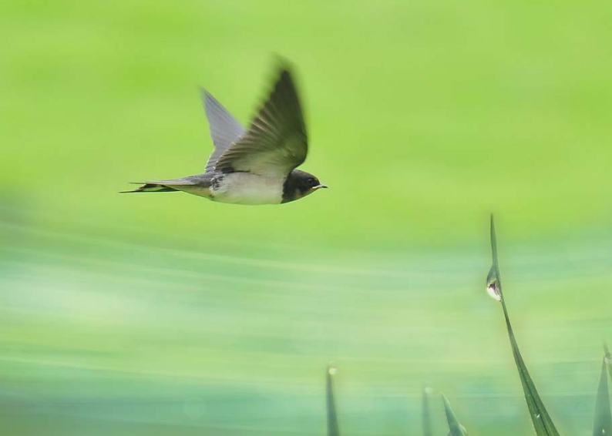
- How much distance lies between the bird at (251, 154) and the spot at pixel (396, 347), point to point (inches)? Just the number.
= 15.7
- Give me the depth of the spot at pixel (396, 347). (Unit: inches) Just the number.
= 47.1
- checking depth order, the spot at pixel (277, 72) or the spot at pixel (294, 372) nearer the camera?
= spot at pixel (277, 72)
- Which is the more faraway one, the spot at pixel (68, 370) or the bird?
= spot at pixel (68, 370)
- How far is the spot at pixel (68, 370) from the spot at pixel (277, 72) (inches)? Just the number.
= 20.2
